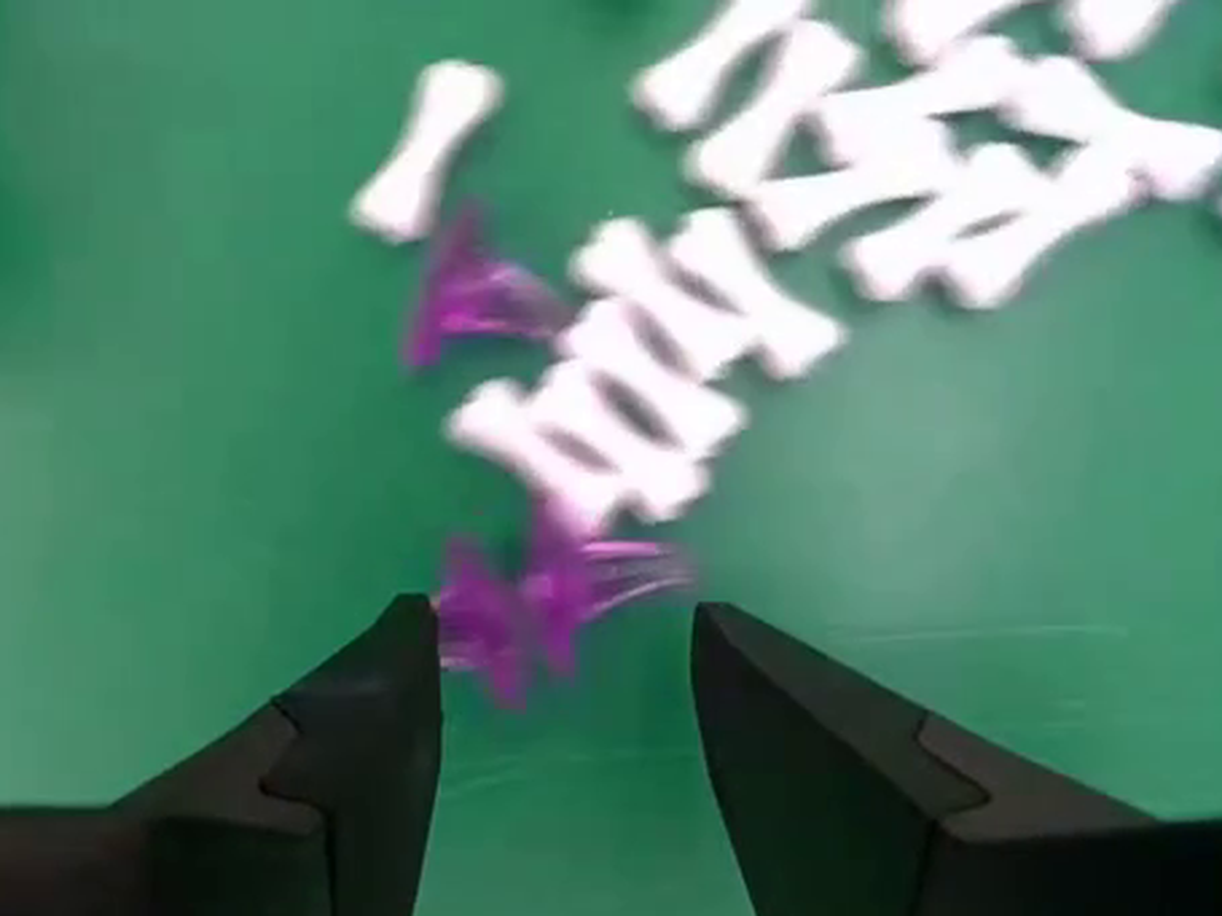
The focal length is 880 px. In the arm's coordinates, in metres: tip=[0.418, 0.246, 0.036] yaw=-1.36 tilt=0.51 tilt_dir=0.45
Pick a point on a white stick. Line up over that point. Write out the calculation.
White stick: pixel (664, 396)
Going straight down, the gripper lands at: (578, 631)
Error right in the image ≈ 0.013 m
Error up in the image ≈ 0.031 m
Image right, in the arm's axes = (cos(yaw), sin(yaw)) = (cos(-1.36), sin(-1.36)) = (0.209, -0.978)
Image up, in the arm's axes = (-sin(yaw), cos(yaw)) = (0.978, 0.209)
Move = error right * image right + error up * image up = 0.013 * (0.209, -0.978) + 0.031 * (0.978, 0.209) = (0.033, -0.006) m
Target = tip + move = (0.418, 0.246) + (0.033, -0.006) = (0.451, 0.240) m
Length of the move = sqrt(0.033^2 + (-0.006)^2) = 0.034 m
Lined up before moving (within 0.02 m)? 0.034 >= 0.02, so no
